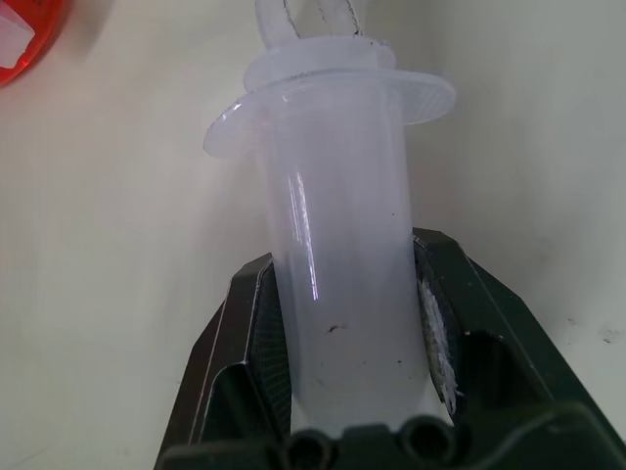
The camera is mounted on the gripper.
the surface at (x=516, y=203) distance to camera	9 cm
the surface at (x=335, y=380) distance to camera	8 cm
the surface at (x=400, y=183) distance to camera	8 cm
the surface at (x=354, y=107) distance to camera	8 cm
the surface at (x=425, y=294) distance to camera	8 cm
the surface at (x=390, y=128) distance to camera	8 cm
